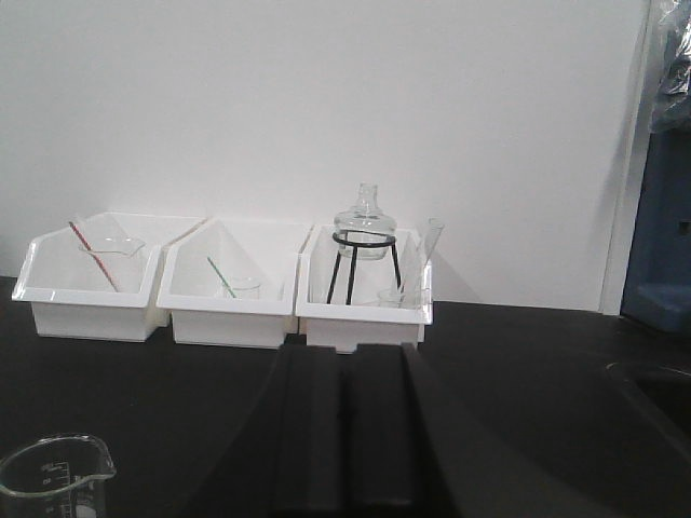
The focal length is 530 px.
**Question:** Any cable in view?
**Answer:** no

